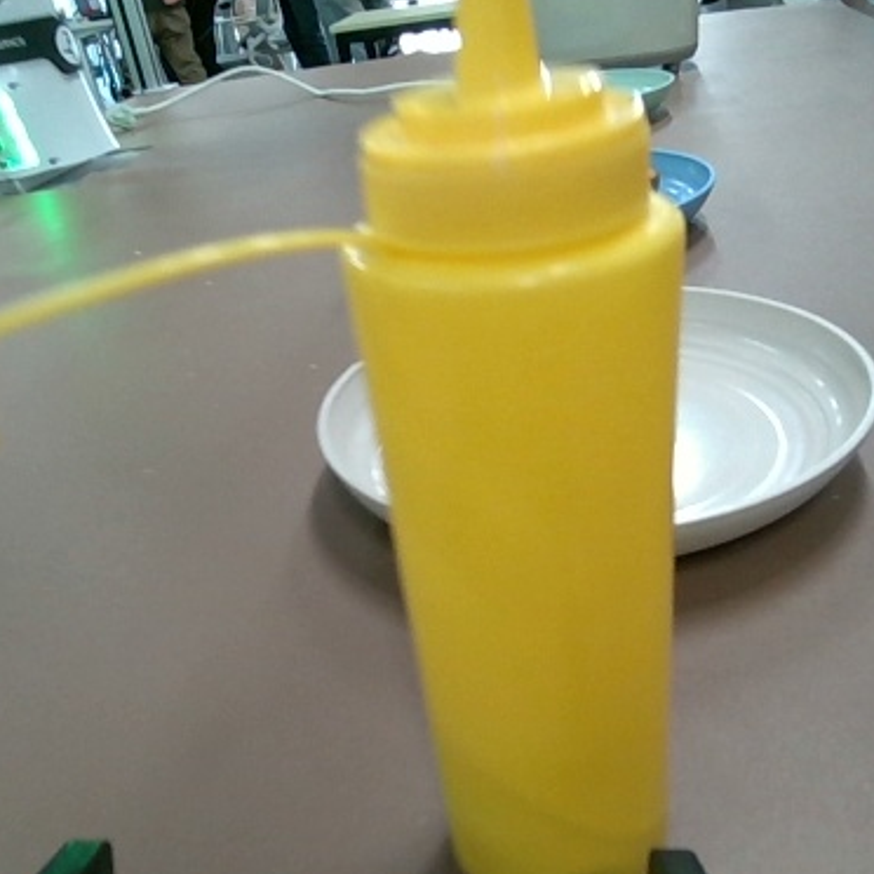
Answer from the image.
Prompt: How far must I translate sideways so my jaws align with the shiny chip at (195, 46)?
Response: not in frame

Prompt: At which pixel can you see the yellow squeeze bottle, and how far away, in inches?
Response: (539, 557), 5.1 inches

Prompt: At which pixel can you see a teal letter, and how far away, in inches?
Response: not in the image

